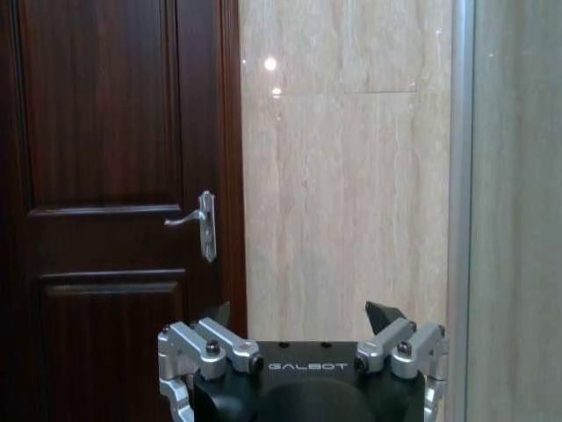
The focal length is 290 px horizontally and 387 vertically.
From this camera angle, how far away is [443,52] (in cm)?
67.7

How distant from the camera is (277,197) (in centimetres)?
69.1

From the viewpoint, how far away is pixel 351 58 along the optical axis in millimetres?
679

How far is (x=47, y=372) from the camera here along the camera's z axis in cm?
80.9

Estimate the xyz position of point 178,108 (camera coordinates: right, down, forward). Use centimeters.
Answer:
(-28.7, -21.7, 77.3)

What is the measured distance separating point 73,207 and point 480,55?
107.5 centimetres

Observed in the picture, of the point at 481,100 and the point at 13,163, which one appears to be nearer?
the point at 481,100

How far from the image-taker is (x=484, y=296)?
0.656 meters

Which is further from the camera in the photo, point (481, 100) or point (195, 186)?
point (195, 186)

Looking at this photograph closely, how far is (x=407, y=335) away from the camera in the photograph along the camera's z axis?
5.82 inches

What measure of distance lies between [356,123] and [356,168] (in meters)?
0.081

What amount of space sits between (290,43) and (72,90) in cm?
60.6

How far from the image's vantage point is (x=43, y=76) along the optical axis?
77.2 cm

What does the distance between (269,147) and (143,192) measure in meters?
0.376

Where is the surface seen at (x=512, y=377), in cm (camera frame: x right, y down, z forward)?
(54.2, 29.0, 66.5)

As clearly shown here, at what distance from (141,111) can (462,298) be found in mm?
897

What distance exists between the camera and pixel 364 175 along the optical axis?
0.689m

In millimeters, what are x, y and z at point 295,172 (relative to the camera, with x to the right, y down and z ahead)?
(29, -76, 689)

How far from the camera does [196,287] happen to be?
79.3 centimetres

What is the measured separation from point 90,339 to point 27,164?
404 millimetres
